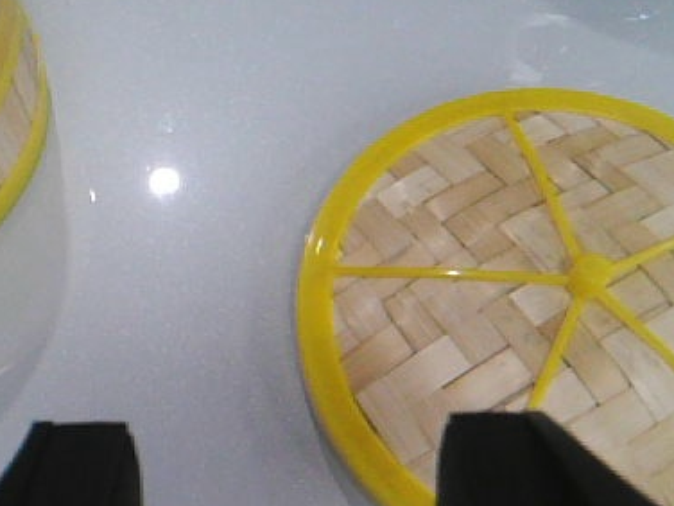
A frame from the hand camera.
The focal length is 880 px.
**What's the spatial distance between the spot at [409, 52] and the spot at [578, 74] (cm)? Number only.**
8.3

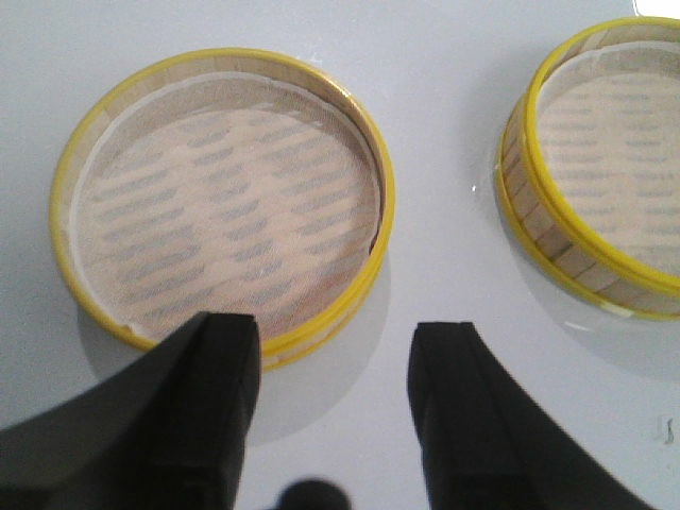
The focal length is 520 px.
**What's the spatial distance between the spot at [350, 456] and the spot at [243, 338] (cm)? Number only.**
26.6

